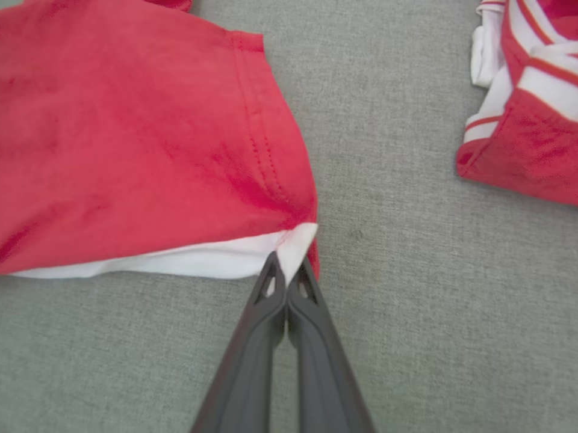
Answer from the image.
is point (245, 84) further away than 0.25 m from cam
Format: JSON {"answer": false}
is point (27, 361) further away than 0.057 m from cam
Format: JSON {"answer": true}
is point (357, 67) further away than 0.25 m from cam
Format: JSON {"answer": false}
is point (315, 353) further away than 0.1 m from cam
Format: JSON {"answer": false}
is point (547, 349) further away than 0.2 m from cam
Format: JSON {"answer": false}
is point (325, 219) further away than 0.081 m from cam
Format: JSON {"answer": true}
